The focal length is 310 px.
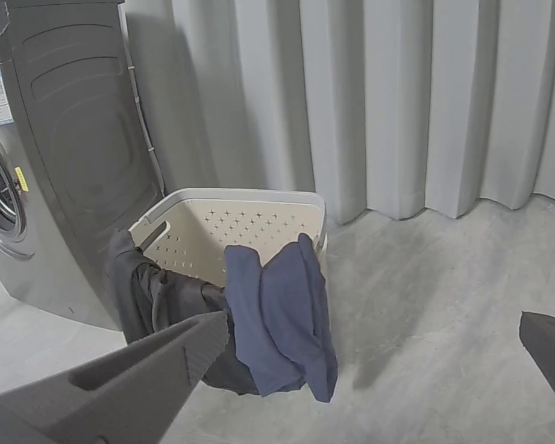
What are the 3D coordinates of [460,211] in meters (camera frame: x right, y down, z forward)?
(0.636, -0.020, 0.987)

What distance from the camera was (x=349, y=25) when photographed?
2.485ft

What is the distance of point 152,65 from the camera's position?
0.94 meters

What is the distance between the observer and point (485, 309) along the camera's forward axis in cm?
68.6

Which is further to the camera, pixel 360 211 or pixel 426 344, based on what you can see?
pixel 360 211

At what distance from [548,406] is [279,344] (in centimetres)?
55.9

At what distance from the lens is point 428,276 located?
831 mm

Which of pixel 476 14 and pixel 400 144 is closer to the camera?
pixel 476 14

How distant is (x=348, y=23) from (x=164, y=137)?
2.340 feet

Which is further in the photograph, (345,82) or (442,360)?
(345,82)

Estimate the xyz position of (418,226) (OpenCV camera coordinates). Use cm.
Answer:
(48.1, 2.6, 102.1)

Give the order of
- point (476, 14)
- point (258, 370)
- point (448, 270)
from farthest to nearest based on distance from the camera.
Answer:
point (448, 270) → point (476, 14) → point (258, 370)

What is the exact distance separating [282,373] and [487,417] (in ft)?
1.35

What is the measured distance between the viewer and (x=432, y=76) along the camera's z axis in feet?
2.64

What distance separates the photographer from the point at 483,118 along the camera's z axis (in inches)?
32.53

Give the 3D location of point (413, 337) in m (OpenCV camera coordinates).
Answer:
(0.306, 0.286, 0.696)

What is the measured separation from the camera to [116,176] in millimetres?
832

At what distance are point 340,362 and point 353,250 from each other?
0.39m

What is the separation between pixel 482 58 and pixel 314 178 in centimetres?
69.2

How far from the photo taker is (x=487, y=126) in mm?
862

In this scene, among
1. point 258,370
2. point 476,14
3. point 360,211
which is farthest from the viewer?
point 360,211

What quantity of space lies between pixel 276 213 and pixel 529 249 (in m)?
0.80

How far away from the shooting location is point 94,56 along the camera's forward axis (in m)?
0.70
